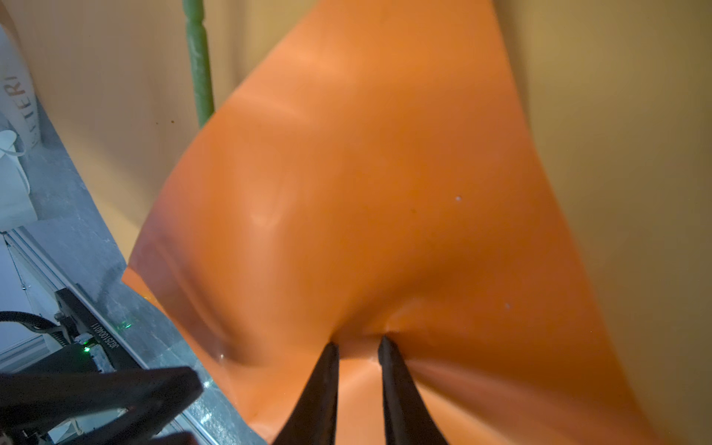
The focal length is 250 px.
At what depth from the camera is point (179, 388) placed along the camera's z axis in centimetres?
9.3

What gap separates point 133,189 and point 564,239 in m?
0.209

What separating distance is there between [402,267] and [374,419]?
0.233ft

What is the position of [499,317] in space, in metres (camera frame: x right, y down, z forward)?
(0.040, 0.027, 0.070)

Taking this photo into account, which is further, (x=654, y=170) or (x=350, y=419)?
(x=350, y=419)

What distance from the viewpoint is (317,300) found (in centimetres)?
9.6

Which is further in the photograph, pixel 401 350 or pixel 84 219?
pixel 84 219

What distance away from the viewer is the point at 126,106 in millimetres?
129

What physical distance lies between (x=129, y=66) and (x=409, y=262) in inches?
6.00

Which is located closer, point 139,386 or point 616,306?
point 616,306

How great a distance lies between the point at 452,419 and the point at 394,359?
1.22 inches

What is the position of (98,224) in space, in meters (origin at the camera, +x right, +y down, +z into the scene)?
(-0.211, 0.008, 0.201)

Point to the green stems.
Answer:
(200, 76)

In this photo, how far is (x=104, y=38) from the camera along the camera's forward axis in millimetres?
121

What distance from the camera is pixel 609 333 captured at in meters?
0.061

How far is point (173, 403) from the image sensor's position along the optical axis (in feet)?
0.308

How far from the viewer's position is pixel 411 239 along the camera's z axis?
73mm

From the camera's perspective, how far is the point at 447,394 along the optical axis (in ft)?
0.277
